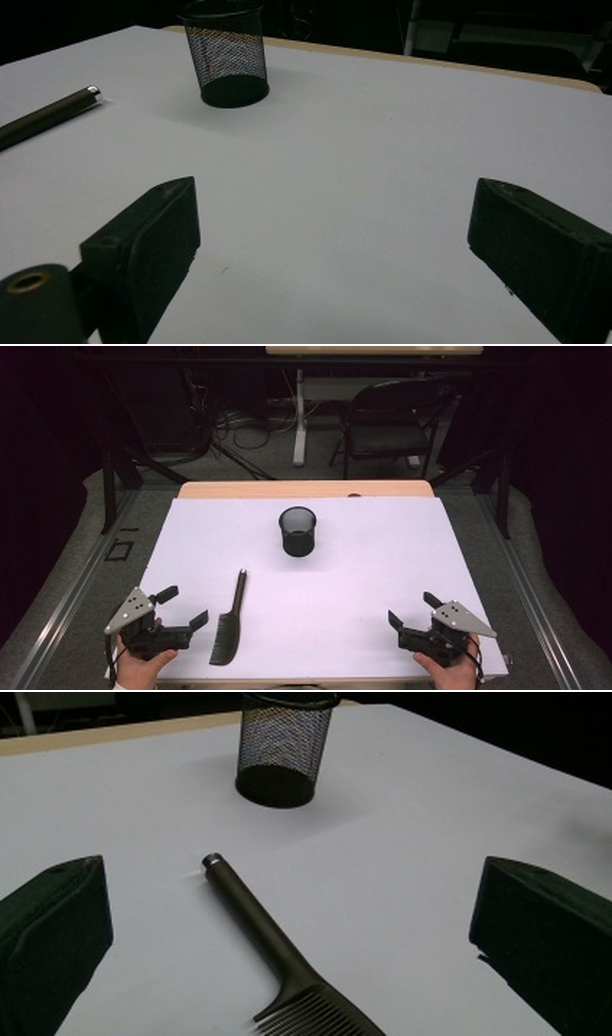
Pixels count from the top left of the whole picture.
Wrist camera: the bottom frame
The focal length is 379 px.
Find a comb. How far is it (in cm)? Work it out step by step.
Location: (290, 975)
Edges: (256, 1021), (312, 969)
Size in the image = sqrt((312 - 256)^2 + (1021 - 969)^2) = 76 px
True size ≈ 4.1 cm
Depth = focal length * true size / size in the image = 379 * 4.1 / 76 = 20.4 cm
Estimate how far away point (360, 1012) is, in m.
0.194
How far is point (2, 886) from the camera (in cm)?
24.0
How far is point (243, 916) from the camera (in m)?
0.232
